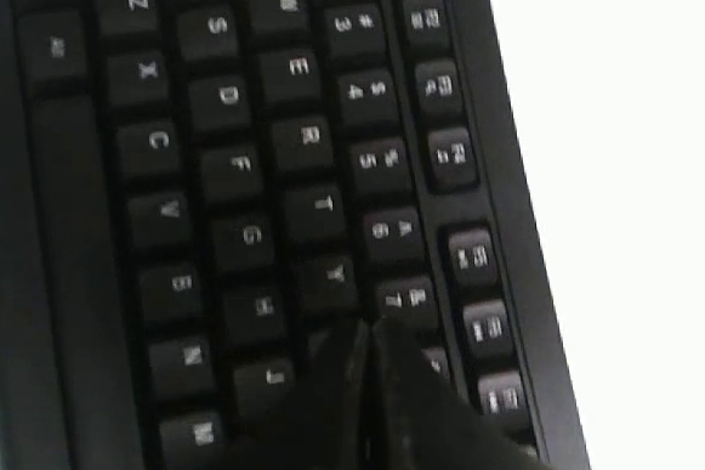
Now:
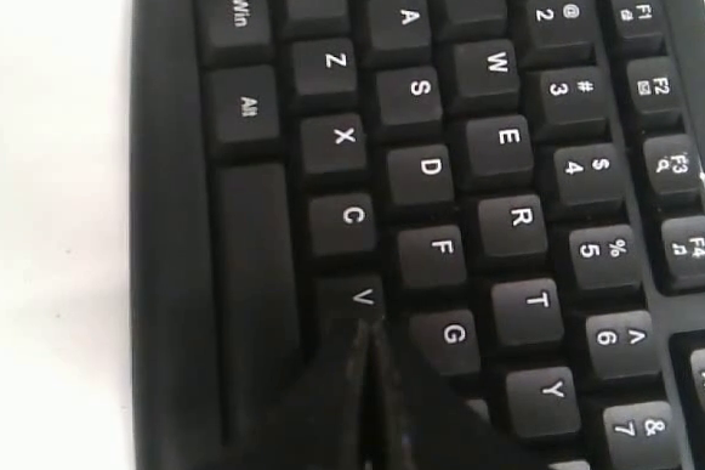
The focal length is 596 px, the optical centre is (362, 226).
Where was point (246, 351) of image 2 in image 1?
[66, 264]
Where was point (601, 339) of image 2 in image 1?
[375, 231]
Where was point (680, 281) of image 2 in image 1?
[444, 183]
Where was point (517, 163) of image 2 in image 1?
[307, 90]
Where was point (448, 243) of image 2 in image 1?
[246, 162]
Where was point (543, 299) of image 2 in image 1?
[328, 203]
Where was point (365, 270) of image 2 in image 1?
[172, 188]
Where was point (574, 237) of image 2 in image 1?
[354, 151]
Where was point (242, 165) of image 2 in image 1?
[54, 101]
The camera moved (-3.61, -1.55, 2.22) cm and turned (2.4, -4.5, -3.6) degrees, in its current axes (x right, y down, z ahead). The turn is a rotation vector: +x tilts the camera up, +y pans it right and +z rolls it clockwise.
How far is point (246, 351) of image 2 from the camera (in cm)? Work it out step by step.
In image 1: (66, 264)
Lens distortion: small
With the camera's turn undone = (66, 264) rotated by (-2.4, 4.5, 3.6) degrees = (119, 271)
Disparity in x = 119 - 246 = -127 px
Pixels from centre = 119 - 362 = -243 px
Depth = (focal length · move right - pixels from centre · move ahead) / disparity = (596 · (-3.61) - (-243) · 2.22) / (-127) = (-2151.56 - (-539.46)) / (-127) = -1612.1 / (-127) = 12.7 cm
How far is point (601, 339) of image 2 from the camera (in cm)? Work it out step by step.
In image 1: (375, 231)
Lens distortion: small
With the camera's turn undone = (375, 231) rotated by (-2.4, 4.5, 3.6) degrees = (421, 258)
Disparity in x = 421 - 601 = -180 px
Pixels from centre = 421 - 362 = 59 px
Depth = (focal length · move right - pixels from centre · move ahead) / disparity = (596 · (-3.61) - 59 · 2.22) / (-180) = (-2151.56 - 130.98) / (-180) = -2282.54 / (-180) = 12.7 cm
